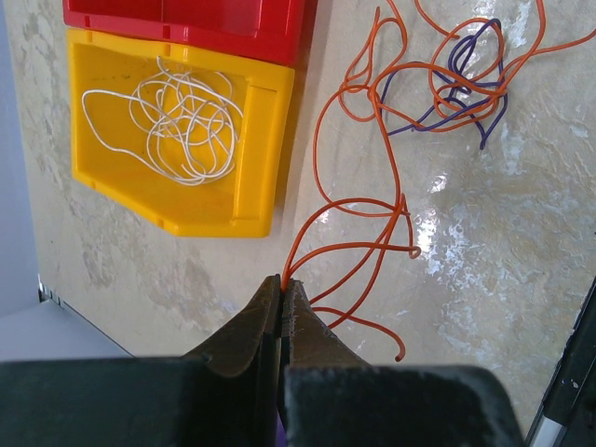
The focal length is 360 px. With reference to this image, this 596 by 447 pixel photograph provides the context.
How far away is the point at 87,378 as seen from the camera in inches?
1.31

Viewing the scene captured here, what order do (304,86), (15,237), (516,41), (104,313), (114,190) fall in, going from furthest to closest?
1. (15,237)
2. (104,313)
3. (114,190)
4. (304,86)
5. (516,41)

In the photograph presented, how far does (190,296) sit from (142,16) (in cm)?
26.5

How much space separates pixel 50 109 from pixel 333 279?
45.1 cm

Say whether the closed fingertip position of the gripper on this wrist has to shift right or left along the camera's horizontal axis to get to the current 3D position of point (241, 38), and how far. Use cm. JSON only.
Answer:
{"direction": "left", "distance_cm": 2.9}

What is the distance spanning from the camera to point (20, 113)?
1.730ft

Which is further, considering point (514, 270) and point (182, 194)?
point (182, 194)

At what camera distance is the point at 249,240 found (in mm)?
320

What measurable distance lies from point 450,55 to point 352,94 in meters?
0.06

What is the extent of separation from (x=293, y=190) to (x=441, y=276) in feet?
0.41

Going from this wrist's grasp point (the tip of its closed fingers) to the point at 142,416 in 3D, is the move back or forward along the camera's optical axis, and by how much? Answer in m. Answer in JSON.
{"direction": "back", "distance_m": 0.105}

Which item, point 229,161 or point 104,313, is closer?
point 229,161

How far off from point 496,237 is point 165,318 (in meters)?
0.36

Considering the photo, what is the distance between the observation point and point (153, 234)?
40.0cm

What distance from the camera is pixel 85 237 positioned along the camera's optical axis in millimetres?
495

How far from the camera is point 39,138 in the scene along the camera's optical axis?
508 millimetres

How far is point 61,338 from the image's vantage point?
59.6 cm

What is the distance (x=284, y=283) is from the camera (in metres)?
0.14

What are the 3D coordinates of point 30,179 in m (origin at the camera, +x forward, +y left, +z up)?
(0.557, 0.425, 0.073)

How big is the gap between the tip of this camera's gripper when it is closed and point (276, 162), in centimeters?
12.2

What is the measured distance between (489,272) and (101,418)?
8.75 inches

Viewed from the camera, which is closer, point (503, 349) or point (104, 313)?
point (503, 349)

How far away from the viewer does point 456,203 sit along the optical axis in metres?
0.22

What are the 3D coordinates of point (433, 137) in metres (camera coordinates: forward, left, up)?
(0.217, -0.078, 0.053)

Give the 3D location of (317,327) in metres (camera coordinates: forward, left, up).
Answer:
(0.093, -0.003, -0.026)

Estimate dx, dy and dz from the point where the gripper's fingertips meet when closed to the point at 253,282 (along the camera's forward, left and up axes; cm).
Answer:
(18.0, 3.7, -2.6)

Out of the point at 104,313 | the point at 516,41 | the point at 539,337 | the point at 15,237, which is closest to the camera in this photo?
the point at 516,41
